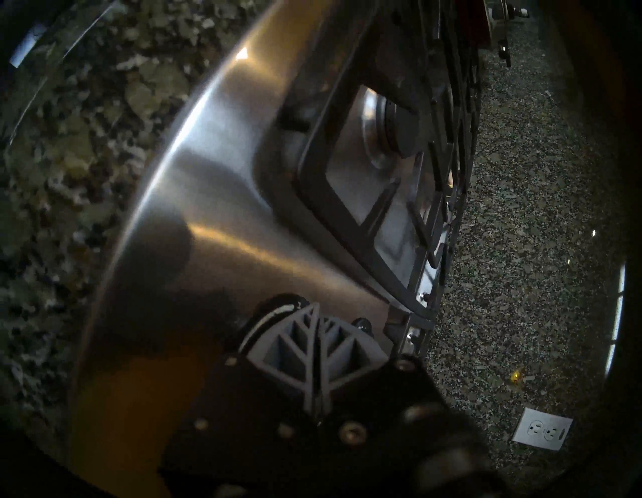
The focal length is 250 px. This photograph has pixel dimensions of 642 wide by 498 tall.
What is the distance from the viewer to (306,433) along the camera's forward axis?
5.1 cm

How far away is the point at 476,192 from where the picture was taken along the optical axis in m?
0.56

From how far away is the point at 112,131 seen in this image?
0.06 m

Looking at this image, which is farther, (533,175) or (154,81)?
(533,175)

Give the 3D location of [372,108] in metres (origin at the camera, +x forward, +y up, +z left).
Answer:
(0.192, 0.114, -0.046)

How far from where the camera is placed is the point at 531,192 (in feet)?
1.60

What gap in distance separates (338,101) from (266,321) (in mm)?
97

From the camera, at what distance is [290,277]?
0.407 ft

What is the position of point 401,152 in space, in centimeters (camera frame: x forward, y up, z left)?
(20.6, 8.1, -7.4)

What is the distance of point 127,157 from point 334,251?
0.12 meters

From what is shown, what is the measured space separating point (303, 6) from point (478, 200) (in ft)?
1.97

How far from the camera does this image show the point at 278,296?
11.8cm

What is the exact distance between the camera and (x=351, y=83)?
96 mm

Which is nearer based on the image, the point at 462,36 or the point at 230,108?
the point at 230,108

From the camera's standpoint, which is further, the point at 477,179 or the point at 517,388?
the point at 477,179

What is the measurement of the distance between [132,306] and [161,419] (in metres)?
0.05

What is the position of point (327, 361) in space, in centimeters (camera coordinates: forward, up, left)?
(8.0, -3.9, -0.4)

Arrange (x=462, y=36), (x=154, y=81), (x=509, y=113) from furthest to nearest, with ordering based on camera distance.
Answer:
(x=509, y=113) → (x=462, y=36) → (x=154, y=81)

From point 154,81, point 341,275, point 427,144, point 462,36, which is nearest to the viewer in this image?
point 154,81

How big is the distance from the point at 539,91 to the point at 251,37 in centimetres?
88.4

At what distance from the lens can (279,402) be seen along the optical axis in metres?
0.06

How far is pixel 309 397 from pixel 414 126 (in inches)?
8.77

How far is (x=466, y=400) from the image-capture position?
42.4 centimetres
